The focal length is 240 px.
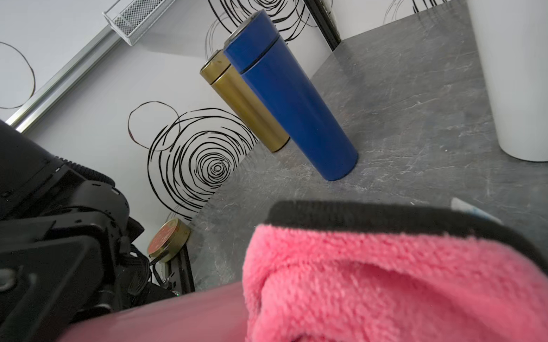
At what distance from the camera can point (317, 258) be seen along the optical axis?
56 mm

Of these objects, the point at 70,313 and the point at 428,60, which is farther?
the point at 428,60

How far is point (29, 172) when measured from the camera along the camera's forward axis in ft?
0.552

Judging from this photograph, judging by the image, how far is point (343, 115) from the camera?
0.456 metres

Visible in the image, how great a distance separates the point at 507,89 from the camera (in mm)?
164

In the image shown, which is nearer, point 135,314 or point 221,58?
point 135,314

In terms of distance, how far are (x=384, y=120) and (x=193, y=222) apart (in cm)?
51.3

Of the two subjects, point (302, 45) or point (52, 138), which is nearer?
point (52, 138)

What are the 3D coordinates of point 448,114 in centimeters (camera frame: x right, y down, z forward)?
(22.1, -6.7, 28.4)

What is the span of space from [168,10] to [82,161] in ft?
1.301

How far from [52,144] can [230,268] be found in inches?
19.42

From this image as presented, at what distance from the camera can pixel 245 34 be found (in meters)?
0.250

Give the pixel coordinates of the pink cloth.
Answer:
(398, 296)

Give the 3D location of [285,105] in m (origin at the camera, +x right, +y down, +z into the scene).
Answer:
(0.016, -0.074, 0.289)

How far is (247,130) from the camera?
0.737 metres

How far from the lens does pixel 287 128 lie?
314mm

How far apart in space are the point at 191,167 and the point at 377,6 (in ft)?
2.119

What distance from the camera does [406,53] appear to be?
1.441 feet
